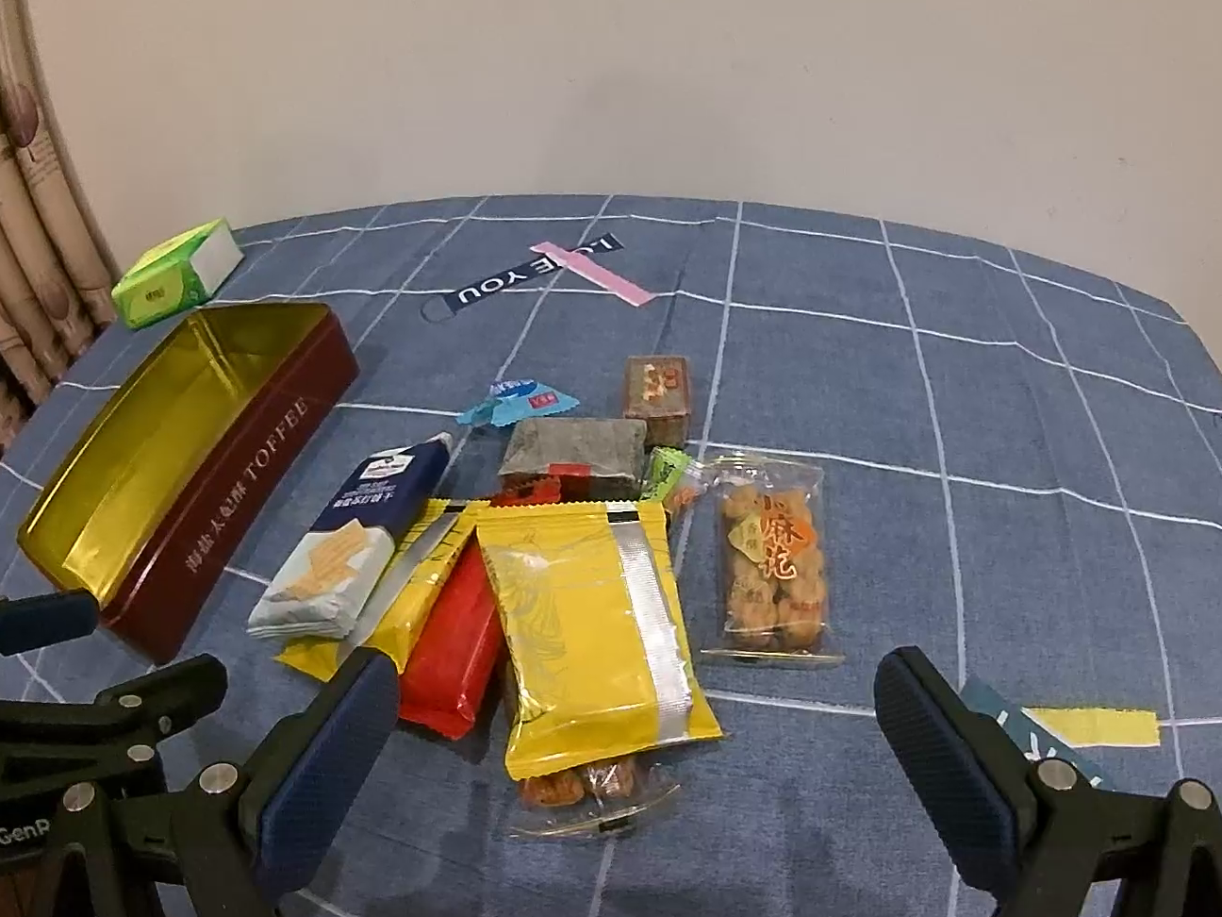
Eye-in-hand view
Physically, between the brown box at (657,383) and the yellow pack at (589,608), the wider object is the yellow pack.
Pushing the yellow pack to the brown box at (657,383) moves it, in depth from the camera, farther
the pink tag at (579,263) is the destination; in depth from the camera, the yellow pack goes farther
